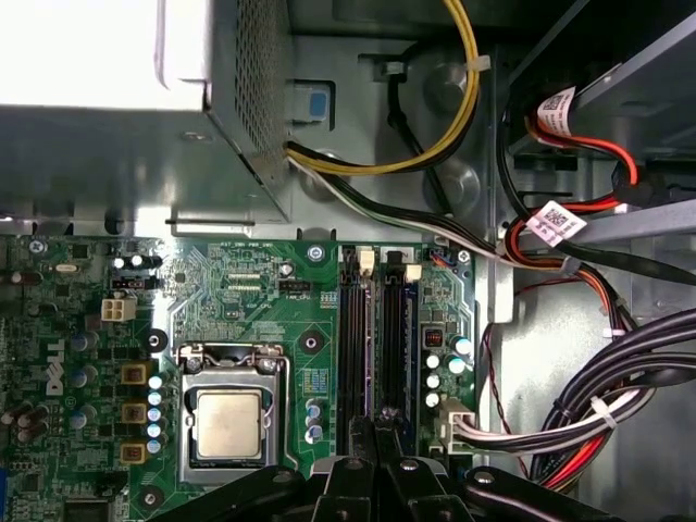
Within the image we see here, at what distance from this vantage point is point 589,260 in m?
0.15

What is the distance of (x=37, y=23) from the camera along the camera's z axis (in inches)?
2.65

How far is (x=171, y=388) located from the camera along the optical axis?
0.20 meters

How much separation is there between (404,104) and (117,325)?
0.18 metres

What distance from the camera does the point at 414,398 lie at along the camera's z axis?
0.650ft

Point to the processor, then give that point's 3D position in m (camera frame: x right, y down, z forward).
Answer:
[230, 425], at (-0.054, 0.074, 0.200)

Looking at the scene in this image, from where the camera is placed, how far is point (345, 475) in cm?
9.7

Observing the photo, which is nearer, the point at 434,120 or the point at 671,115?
the point at 671,115

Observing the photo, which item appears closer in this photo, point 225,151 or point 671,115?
point 225,151

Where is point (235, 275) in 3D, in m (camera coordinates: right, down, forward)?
(-0.054, 0.004, 0.208)

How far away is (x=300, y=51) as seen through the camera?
0.22 meters

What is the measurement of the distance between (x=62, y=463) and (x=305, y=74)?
0.736 feet

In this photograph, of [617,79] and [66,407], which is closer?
[617,79]

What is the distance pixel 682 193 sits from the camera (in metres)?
0.22

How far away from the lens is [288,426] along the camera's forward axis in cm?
20.6

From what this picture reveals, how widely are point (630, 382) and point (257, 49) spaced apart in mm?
171

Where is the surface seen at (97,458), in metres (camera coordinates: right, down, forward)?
(-0.118, 0.091, 0.202)

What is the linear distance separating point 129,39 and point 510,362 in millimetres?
219
